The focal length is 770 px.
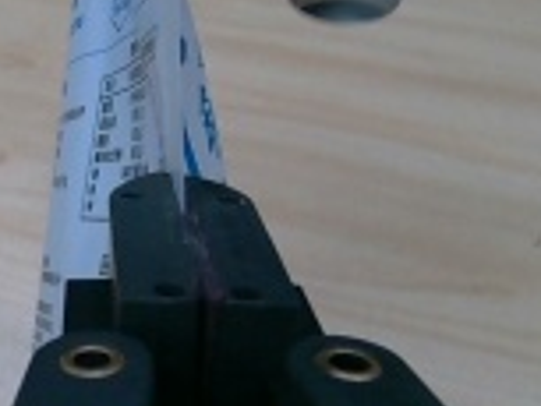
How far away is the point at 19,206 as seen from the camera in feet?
0.861

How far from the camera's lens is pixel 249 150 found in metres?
0.287

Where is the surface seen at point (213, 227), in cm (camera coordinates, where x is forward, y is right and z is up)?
(9.6, -0.7, -0.3)

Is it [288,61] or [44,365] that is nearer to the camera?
[44,365]

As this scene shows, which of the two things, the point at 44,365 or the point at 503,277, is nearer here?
the point at 44,365

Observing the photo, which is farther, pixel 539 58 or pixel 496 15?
pixel 496 15

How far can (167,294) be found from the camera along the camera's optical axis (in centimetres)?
8.2

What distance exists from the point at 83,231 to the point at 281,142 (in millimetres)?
163

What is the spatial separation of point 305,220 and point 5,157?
0.115 metres

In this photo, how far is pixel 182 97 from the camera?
11.6 centimetres

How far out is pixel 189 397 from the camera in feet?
0.268

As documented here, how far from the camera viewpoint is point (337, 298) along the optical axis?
23.9 centimetres

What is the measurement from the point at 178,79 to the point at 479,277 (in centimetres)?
15.7

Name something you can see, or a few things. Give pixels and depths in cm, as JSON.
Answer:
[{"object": "thin packet", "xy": [125, 58], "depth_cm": 12.4}]

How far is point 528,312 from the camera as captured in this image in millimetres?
240

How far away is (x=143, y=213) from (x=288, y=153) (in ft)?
0.624

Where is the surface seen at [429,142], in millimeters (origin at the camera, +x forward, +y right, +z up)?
(291, 54, 21)

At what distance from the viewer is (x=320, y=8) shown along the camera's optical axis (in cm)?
35.4
